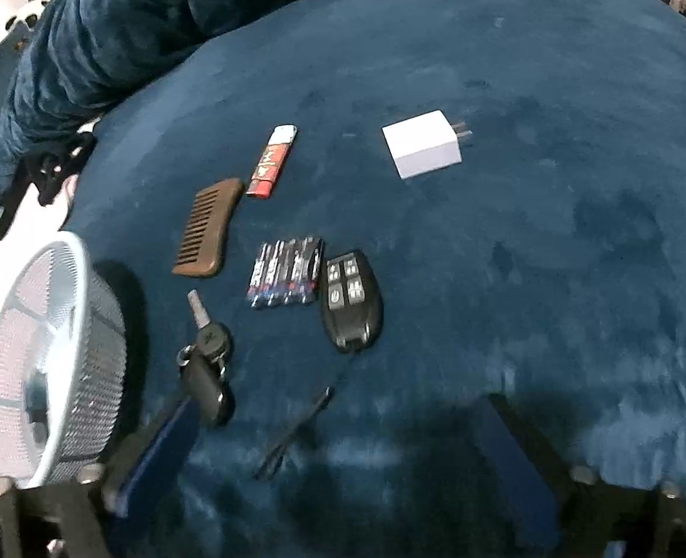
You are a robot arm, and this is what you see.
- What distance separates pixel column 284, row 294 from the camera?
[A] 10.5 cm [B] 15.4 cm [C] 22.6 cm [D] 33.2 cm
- [C] 22.6 cm
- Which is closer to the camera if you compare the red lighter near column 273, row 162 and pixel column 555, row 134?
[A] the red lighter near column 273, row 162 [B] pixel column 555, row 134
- [B] pixel column 555, row 134
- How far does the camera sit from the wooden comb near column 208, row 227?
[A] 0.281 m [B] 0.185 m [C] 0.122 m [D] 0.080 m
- [A] 0.281 m
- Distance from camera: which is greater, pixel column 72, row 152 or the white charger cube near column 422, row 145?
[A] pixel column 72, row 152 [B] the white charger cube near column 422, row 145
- [A] pixel column 72, row 152
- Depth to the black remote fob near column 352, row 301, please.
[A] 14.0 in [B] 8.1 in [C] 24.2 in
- [B] 8.1 in
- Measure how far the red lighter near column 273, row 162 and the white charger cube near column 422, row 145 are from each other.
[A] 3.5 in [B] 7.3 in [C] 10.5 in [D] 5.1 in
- [D] 5.1 in
